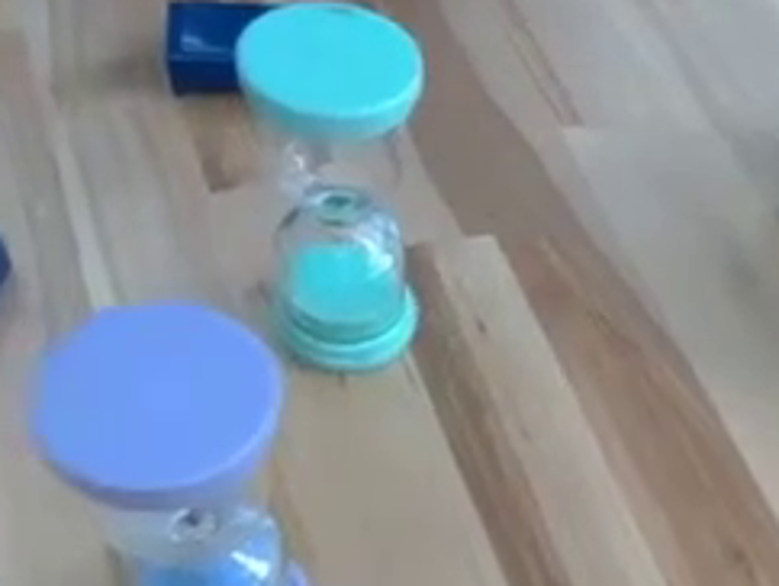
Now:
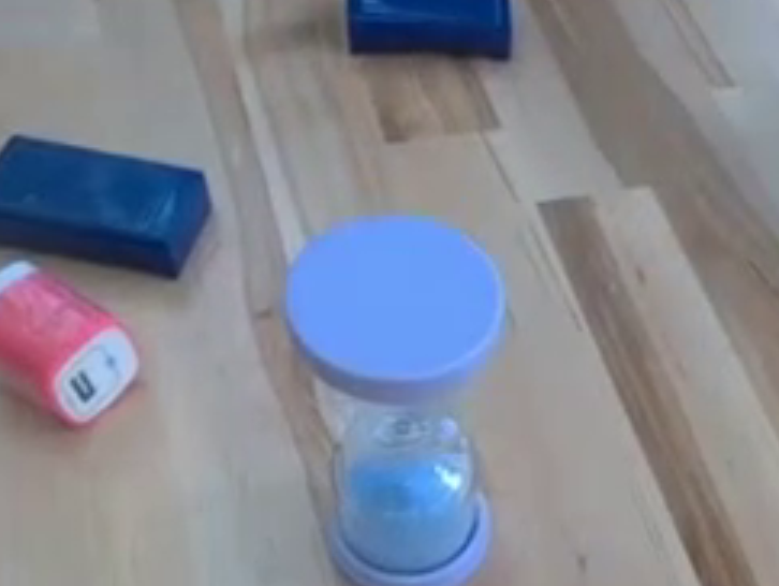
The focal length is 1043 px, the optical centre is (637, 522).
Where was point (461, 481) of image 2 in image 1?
[270, 568]
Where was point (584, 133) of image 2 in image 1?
[424, 177]
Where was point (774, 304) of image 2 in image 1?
[621, 355]
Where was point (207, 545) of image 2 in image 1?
out of view
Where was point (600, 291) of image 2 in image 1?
[437, 346]
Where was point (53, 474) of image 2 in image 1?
out of view
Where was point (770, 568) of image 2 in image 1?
out of view
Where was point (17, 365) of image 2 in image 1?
out of view
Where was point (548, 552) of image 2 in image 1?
out of view
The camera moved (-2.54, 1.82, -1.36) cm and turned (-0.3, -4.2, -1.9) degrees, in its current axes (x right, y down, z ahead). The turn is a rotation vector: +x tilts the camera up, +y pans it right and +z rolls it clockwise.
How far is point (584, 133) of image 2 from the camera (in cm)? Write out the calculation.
In image 1: (424, 177)
Lens distortion: small
Corrected for the turn = (424, 177) rotated by (0.3, 4.2, 1.9) degrees = (514, 169)
Shift in x = 514 − 584 = -70 px
Pixels from centre = 514 − 637 = -123 px
Depth = (focal length × move right − pixels from centre × move ahead) ÷ shift = (1043 × (-2.54) − (-123) × (-1.36)) ÷ (-70) = (-2649.22 − 167.28) ÷ (-70) = -2816.5 ÷ (-70) = 40.2 cm
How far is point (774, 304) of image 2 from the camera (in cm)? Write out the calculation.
In image 1: (621, 355)
Lens distortion: small
Corrected for the turn = (621, 355) rotated by (0.3, 4.2, 1.9) degrees = (703, 350)
Shift in x = 703 − 774 = -71 px
Pixels from centre = 703 − 637 = 66 px
Depth = (focal length × move right − pixels from centre × move ahead) ÷ shift = (1043 × (-2.54) − 66 × (-1.36)) ÷ (-71) = (-2649.22 − (-89.76)) ÷ (-71) = -2559.46 ÷ (-71) = 36.0 cm
